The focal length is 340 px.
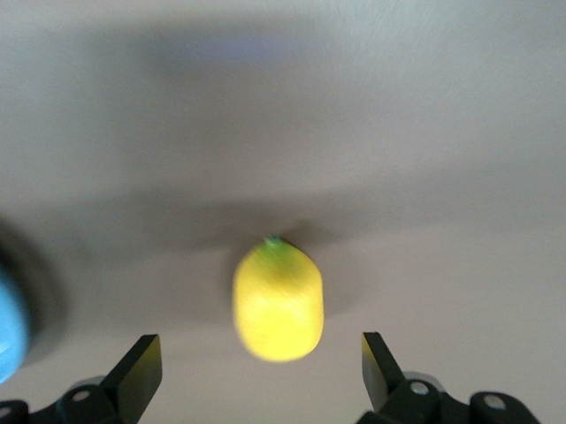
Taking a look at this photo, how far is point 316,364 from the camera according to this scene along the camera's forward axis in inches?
12.52

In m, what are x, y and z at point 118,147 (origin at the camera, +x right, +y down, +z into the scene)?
(-0.109, -0.043, 0.222)

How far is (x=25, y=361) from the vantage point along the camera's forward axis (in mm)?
323

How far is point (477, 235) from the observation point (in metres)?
0.25

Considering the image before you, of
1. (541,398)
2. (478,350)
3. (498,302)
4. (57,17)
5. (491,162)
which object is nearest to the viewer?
(57,17)

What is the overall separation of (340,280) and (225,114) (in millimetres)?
152

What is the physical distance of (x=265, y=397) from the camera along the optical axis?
344 mm

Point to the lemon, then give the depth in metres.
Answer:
[279, 302], 0.206 metres

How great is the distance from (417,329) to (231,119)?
232mm

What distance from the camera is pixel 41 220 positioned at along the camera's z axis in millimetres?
250

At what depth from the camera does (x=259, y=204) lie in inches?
9.45

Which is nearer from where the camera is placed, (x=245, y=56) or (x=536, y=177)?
(x=245, y=56)

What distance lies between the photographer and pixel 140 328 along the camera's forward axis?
30.0 cm

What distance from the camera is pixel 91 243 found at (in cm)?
25.8

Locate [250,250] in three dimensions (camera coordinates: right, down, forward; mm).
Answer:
(-26, 28, 259)

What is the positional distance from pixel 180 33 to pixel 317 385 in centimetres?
31.8

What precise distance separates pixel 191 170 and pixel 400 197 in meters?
0.14

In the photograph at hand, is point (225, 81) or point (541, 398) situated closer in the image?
point (225, 81)
